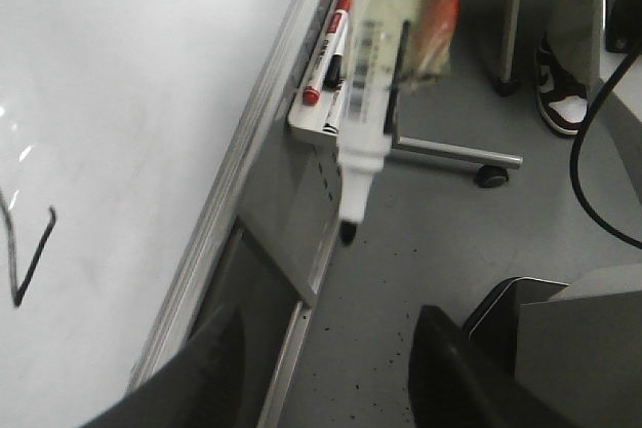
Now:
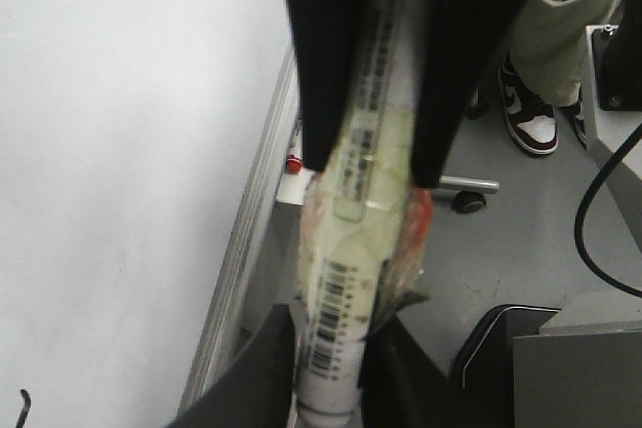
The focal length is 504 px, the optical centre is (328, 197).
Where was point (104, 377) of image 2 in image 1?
[119, 214]
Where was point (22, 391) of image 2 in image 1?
[49, 209]
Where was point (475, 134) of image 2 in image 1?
[505, 111]
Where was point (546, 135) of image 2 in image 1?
[576, 116]
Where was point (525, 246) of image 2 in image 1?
[544, 224]
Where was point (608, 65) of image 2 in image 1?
[622, 10]
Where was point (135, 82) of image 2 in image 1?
out of view
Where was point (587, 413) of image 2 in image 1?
[582, 371]
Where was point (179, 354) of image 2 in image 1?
[186, 212]
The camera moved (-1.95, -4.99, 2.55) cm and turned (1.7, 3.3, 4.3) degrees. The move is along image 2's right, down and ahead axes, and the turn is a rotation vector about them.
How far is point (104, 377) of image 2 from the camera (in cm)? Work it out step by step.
In image 1: (119, 214)
Lens distortion: small
Corrected for the turn = (119, 214) rotated by (-1.7, -3.3, -4.3) degrees = (86, 247)
Shift in y = 247 - 377 = -130 px
Pixels from centre = 247 - 197 = 50 px
Depth = (focal length * move down - pixels from centre * move ahead) / shift = (504 * (-4.99) - 50 * 2.55) / (-130) = (-2514.96 - 127.5) / (-130) = -2642.46 / (-130) = 20.3 cm
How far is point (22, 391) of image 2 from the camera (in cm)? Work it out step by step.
In image 1: (49, 209)
Lens distortion: small
Corrected for the turn = (49, 209) rotated by (-1.7, -3.3, -4.3) degrees = (12, 247)
Shift in y = 247 - 391 = -144 px
Pixels from centre = 247 - 197 = 50 px
Depth = (focal length * move down - pixels from centre * move ahead) / shift = (504 * (-4.99) - 50 * 2.55) / (-144) = (-2514.96 - 127.5) / (-144) = -2642.46 / (-144) = 18.4 cm
